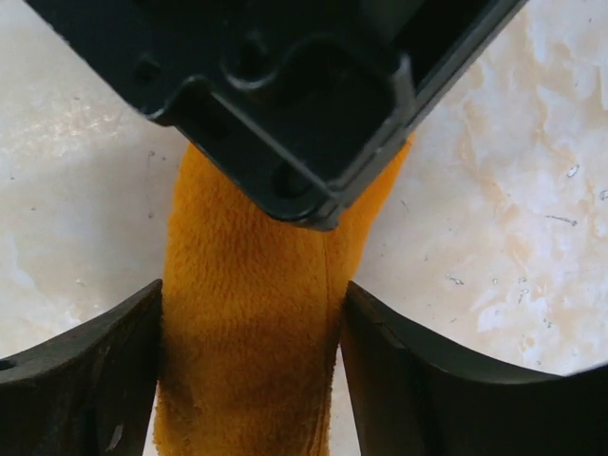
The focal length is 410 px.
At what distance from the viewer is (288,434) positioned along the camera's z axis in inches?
4.55

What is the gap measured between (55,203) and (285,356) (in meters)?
0.09

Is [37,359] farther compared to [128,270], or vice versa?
[128,270]

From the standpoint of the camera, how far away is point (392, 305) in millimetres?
183

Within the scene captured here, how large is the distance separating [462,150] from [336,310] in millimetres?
89

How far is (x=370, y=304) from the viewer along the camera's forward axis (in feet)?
0.39

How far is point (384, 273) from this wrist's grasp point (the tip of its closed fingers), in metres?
0.06

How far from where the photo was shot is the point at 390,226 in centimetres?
17.0

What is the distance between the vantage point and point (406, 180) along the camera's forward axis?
0.544 feet

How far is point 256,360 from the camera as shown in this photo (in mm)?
108

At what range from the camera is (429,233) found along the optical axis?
0.18 meters

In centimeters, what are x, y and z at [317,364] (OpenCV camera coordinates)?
(0.4, 3.9, 11.7)

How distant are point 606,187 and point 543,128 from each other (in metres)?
0.05

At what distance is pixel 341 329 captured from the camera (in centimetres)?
13.8

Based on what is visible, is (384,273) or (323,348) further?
(384,273)

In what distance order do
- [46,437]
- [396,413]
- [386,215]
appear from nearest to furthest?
1. [46,437]
2. [396,413]
3. [386,215]

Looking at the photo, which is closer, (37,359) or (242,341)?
(37,359)

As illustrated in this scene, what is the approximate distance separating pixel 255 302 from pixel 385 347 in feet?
0.11

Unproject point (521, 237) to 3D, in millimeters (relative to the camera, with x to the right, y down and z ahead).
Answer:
(96, 5, 192)

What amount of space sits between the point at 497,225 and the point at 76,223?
16.9 centimetres

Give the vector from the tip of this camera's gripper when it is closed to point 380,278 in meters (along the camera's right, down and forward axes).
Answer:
(0.050, 0.000, 0.029)

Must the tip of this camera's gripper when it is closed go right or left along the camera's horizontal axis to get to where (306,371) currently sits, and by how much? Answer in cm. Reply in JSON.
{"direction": "right", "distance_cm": 1.9}

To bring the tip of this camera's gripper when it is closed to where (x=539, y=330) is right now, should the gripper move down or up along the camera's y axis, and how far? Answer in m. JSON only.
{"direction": "down", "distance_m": 0.029}

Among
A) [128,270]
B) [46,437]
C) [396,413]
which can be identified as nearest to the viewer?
[46,437]

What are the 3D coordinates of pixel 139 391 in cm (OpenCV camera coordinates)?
(-4.5, 4.4, 10.7)

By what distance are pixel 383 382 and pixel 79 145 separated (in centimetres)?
11.4

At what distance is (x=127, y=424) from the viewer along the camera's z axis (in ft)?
0.32
